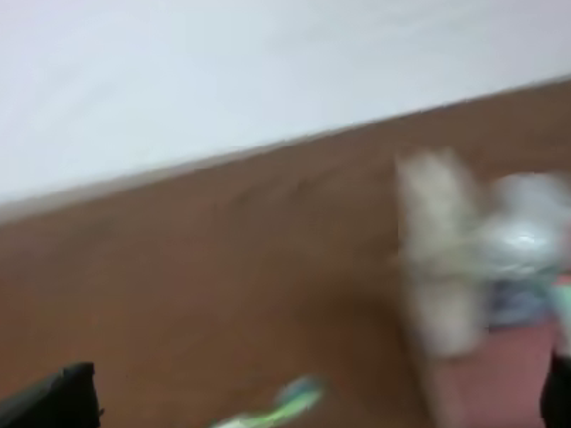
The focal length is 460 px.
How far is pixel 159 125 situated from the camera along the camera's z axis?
2.005 ft

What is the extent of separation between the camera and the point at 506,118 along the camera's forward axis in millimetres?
570

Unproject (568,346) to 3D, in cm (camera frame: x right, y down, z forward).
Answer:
(24.2, 11.3, 37.6)

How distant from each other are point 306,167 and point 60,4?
1.069 ft

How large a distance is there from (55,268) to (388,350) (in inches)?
17.23

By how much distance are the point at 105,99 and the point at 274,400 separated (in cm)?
40.8

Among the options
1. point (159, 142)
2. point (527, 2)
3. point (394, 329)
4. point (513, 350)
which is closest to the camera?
point (513, 350)

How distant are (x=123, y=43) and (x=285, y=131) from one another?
223 mm

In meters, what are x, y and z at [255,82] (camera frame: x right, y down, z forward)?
(-0.036, -0.161, 0.570)

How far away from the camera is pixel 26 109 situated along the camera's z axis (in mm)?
583

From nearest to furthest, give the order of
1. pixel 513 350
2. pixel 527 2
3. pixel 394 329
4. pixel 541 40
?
1. pixel 513 350
2. pixel 394 329
3. pixel 527 2
4. pixel 541 40

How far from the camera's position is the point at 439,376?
39.4 centimetres

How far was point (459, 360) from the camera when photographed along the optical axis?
0.40 metres

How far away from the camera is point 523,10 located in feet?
1.68

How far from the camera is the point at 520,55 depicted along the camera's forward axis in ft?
1.83

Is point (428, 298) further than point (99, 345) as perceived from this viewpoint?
No

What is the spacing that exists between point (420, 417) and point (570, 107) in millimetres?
426

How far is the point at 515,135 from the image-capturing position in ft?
1.80

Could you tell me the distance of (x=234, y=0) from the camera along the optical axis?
1.614ft

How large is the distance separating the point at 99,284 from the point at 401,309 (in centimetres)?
36.3

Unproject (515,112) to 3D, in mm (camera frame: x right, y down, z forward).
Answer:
(293, -130, 572)

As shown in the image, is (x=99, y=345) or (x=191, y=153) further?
(x=191, y=153)

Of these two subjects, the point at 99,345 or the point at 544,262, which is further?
the point at 99,345
